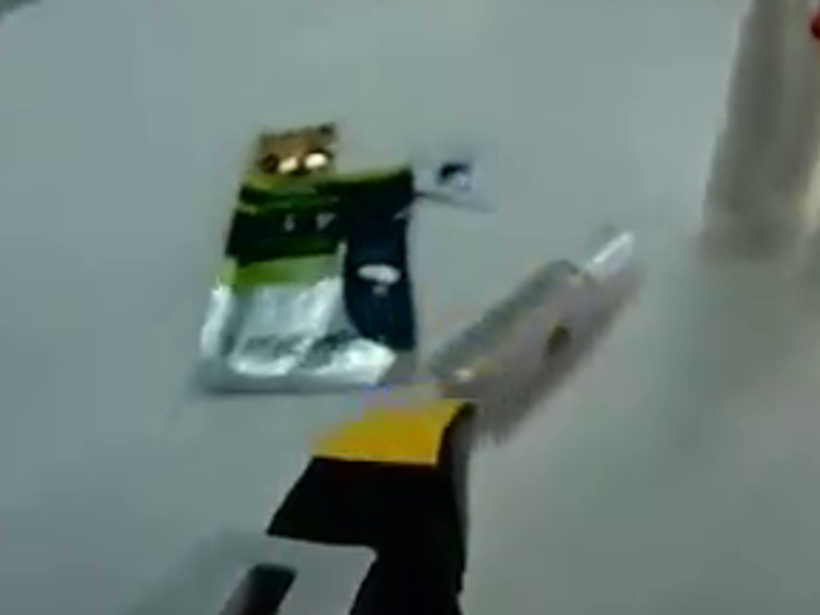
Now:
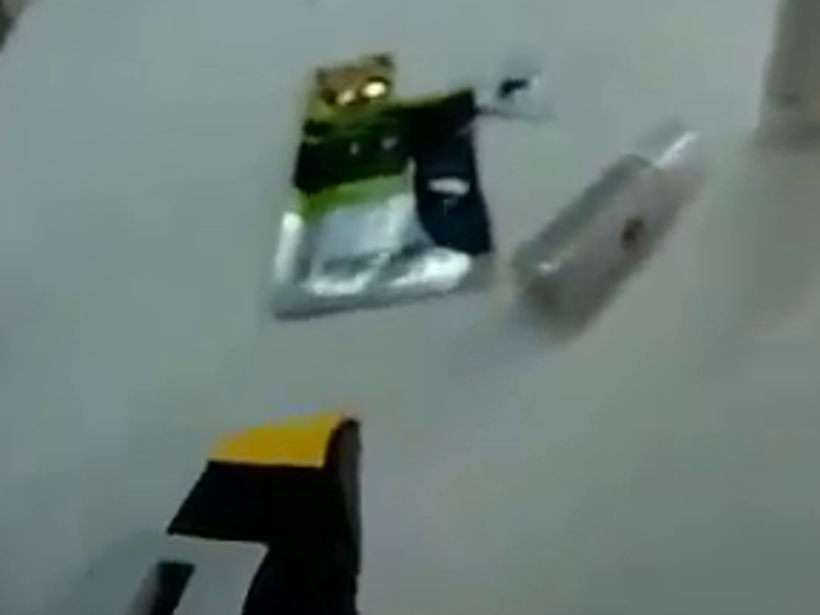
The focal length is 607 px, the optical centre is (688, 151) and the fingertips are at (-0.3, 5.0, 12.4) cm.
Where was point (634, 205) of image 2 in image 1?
[560, 314]
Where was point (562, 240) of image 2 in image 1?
[479, 348]
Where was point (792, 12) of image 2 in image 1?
[742, 112]
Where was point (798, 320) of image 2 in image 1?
[733, 440]
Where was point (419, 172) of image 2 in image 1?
[350, 255]
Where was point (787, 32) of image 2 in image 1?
[736, 133]
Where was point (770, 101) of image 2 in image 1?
[715, 205]
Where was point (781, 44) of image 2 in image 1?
[729, 145]
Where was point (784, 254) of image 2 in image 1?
[718, 372]
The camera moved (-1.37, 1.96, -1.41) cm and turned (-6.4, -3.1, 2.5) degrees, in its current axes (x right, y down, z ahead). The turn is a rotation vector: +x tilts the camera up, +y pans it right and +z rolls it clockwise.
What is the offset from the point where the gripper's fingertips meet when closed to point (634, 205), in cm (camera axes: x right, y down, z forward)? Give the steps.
In image 1: (560, 314)
Lens distortion: too large to triangulate
Depth ≈ 28.0 cm
Right of the camera = (x − centre x) × depth / focal length = (634 − 688) × 28.0 / 607 = -2.5 cm
Down from the camera = (y − centre y) × depth / focal length = (205 − 151) × 28.0 / 607 = 2.5 cm
Offset = (right, down, depth) − fingertips = (-2.5, 2.5, 28.0) − (-0.3, 5.0, 12.4) = (-2.2, -2.5, 15.6) cm
Between the fingers? no
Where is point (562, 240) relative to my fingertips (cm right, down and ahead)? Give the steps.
In image 1: (479, 348)
Lens distortion: too large to triangulate
Depth ≈ 25.5 cm
Right of the camera = (x − centre x) × depth / focal length = (562 − 688) × 25.5 / 607 = -5.3 cm
Down from the camera = (y − centre y) × depth / focal length = (240 − 151) × 25.5 / 607 = 3.7 cm
Offset = (right, down, depth) − fingertips = (-5.3, 3.7, 25.5) − (-0.3, 5.0, 12.4) = (-5.0, -1.3, 13.1) cm
Between the fingers? no
